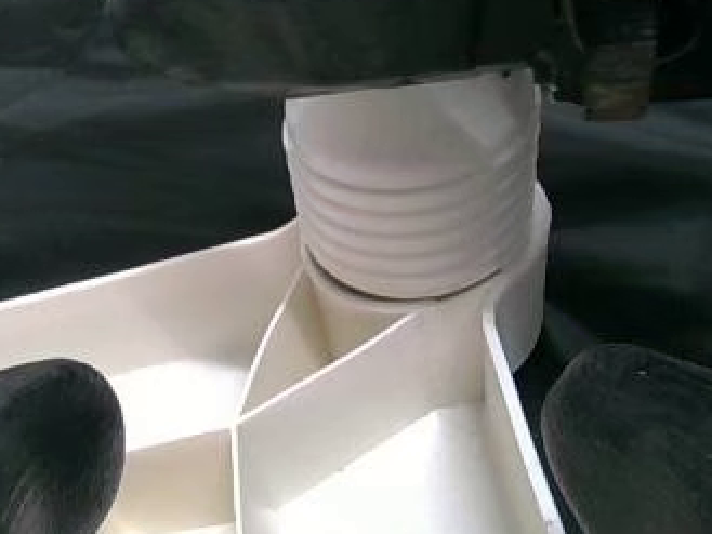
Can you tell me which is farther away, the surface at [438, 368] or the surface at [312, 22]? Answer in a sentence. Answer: Seen from the camera, of the surface at [438, 368] and the surface at [312, 22] the further one is the surface at [438, 368].
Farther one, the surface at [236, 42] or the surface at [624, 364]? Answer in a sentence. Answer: Between the surface at [236, 42] and the surface at [624, 364], the object deeper in the scene is the surface at [236, 42].
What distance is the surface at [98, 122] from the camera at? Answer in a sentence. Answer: Along the camera's viewing axis, the surface at [98, 122] is 28.6 centimeters out.
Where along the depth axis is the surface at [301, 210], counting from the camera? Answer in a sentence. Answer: From where the picture was taken, the surface at [301, 210] is about 17.5 centimeters away.
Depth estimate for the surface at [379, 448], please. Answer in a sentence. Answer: From where the picture was taken, the surface at [379, 448] is about 17.7 centimeters away.
